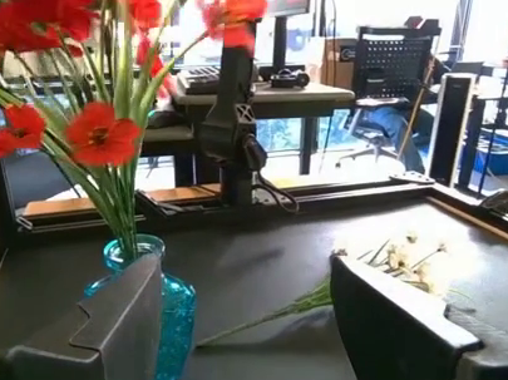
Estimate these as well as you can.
**To get the blue vase straight ahead of the gripper, up or down in its camera view?**
down

**Sideways distance, fingertips to the blue vase (cm)?**
4.5 to the left

**How far should I advance the hand so its fingertips are level with the blue vase (cm)?**
16.9

